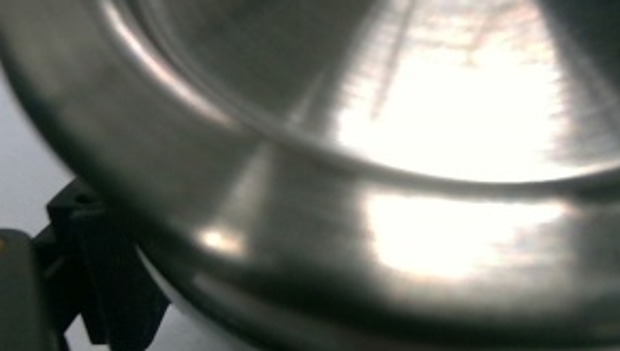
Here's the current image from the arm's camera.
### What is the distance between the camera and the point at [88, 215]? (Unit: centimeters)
7.9 centimeters

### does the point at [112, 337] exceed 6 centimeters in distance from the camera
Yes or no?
yes

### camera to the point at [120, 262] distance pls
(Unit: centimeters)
8.5 centimeters

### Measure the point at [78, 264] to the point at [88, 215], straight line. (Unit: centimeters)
1.1 centimeters

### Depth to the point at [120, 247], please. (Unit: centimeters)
8.4 centimeters

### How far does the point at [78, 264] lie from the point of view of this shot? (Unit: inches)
3.3 inches

